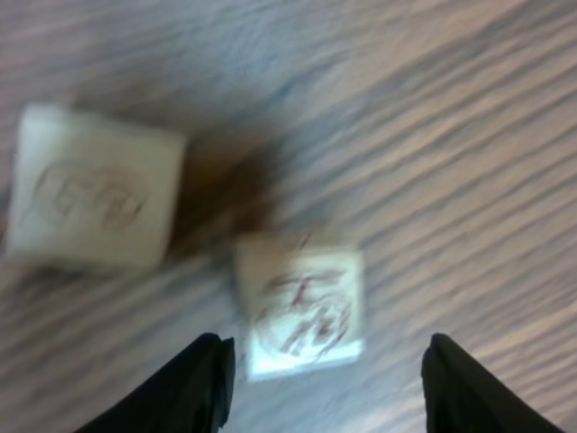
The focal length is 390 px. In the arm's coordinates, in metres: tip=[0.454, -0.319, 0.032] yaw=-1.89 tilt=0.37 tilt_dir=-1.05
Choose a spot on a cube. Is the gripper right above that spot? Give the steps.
Cube: pixel (99, 164)
Spot straight below the gripper: (306, 344)
Offset right in the image: about -0.045 m
Offset up in the image: about 0.046 m
Image right, in the arm's axes = (cos(yaw), sin(yaw)) = (cos(-1.89), sin(-1.89)) = (-0.314, -0.949)
Image up, in the arm's axes = (-sin(yaw), cos(yaw)) = (0.949, -0.314)
Move = offset right * image right + offset up * image up = -0.045 * (-0.314, -0.949) + 0.046 * (0.949, -0.314) = (0.058, 0.028) m
New position = tip + move = (0.454, -0.319) + (0.058, 0.028) = (0.512, -0.291) m
Distance to move = sqrt(0.058^2 + 0.028^2) = 0.064 m
Lined up (within 0.02 m)? 0.064 >= 0.02, so no
